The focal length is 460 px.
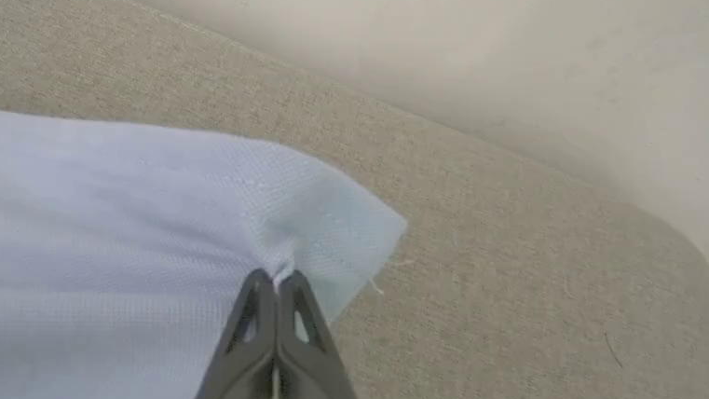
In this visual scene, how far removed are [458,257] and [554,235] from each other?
0.277 feet

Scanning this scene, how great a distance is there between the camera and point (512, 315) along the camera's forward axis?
0.288 m

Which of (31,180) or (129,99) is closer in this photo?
(31,180)

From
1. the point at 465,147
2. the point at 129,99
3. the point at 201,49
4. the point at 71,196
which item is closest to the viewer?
the point at 71,196

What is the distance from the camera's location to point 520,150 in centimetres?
45.8

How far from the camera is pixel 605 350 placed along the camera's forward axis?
0.308 meters

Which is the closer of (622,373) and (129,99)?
(129,99)

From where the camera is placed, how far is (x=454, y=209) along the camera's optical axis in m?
0.306

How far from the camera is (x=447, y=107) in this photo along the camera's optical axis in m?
0.425

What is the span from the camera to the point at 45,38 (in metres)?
0.248

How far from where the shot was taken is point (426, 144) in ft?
1.064

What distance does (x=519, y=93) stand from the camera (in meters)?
0.393

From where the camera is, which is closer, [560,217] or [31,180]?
[31,180]

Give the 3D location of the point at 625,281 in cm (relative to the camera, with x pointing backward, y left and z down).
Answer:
(-34.4, -18.3, 5.7)

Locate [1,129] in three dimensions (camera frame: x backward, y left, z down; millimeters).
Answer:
(-214, 183, -38)

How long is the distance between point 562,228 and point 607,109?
0.374 ft

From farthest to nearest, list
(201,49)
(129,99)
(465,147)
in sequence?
(465,147)
(201,49)
(129,99)

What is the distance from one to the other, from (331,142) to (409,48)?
0.423 feet

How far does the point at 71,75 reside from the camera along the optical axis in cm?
24.2

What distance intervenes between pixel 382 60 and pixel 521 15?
107mm

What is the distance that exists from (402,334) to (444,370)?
0.030 m

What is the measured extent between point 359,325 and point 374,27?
0.229 meters

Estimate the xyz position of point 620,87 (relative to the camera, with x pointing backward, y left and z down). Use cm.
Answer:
(-36.6, -18.8, -8.0)
